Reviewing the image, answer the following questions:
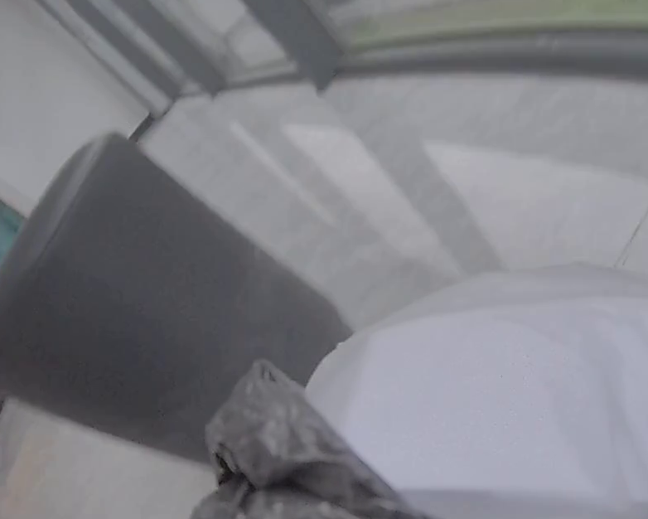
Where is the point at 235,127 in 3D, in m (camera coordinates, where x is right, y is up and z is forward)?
(-0.392, 0.568, 1.870)

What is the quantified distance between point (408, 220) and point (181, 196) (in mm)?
424

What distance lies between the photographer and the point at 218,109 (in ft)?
7.69

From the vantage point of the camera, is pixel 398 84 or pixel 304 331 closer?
pixel 304 331

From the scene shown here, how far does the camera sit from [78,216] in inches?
14.19

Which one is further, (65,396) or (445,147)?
(445,147)

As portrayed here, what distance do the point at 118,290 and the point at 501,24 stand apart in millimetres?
920

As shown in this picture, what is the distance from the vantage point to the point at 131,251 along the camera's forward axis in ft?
1.29

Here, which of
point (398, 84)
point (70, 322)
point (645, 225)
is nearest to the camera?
point (70, 322)

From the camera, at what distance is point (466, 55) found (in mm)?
908

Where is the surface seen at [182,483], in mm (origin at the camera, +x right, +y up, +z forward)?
(-292, -423, 776)

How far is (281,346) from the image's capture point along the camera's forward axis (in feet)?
1.64

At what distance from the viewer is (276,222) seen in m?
1.08

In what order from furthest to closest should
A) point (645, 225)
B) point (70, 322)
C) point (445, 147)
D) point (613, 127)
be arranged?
point (445, 147)
point (613, 127)
point (645, 225)
point (70, 322)

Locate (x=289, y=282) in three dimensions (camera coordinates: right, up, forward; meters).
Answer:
(-0.043, -0.028, 0.545)

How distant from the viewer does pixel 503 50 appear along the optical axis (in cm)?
81.1

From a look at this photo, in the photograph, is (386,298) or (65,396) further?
(386,298)

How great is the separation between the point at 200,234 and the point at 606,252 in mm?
481

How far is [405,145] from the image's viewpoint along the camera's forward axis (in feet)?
2.99

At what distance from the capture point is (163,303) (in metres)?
0.41

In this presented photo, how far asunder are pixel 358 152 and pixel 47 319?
801 millimetres

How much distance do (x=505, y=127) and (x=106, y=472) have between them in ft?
4.06

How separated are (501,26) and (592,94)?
0.32m
